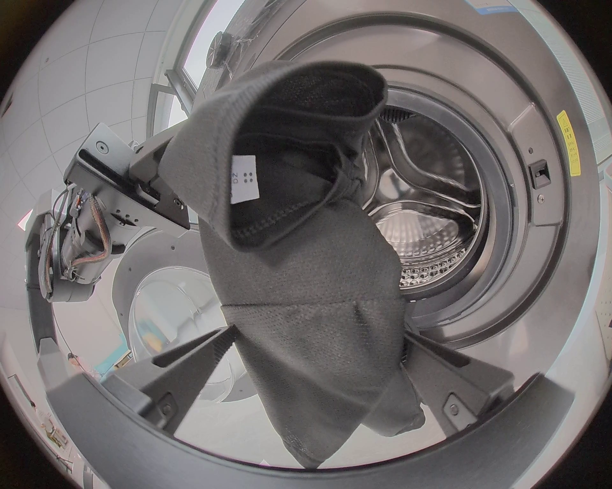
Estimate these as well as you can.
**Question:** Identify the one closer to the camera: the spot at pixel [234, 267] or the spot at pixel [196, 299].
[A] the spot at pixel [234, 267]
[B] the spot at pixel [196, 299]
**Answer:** A

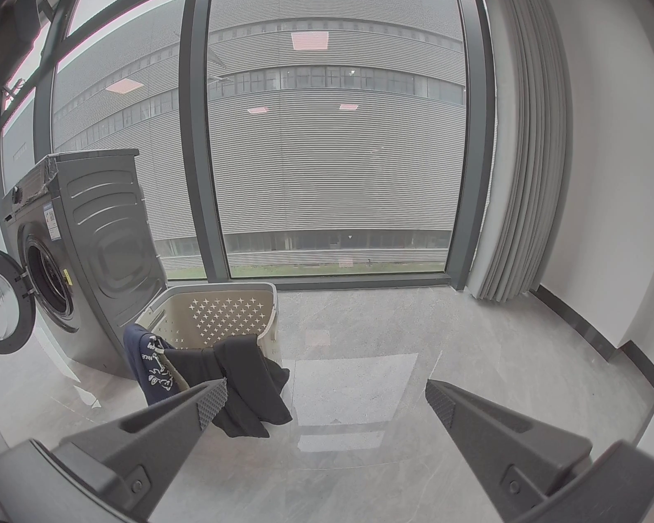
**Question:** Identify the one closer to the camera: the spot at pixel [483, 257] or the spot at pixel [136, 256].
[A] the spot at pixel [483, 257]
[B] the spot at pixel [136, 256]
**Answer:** B

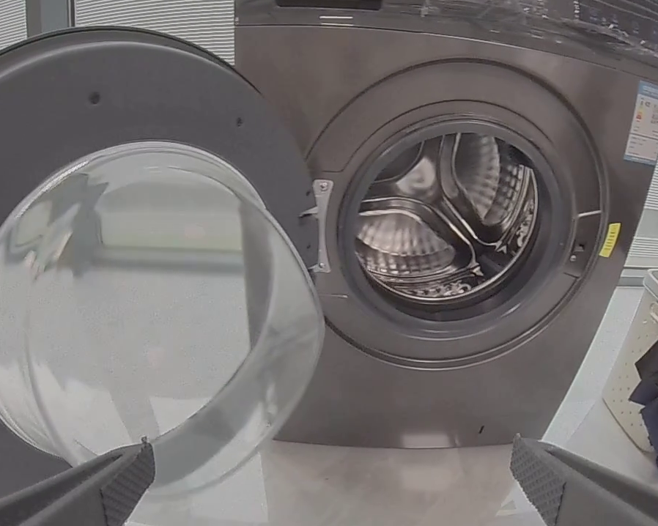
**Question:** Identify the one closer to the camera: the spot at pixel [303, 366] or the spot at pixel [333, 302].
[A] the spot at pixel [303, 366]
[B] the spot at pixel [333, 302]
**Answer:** A

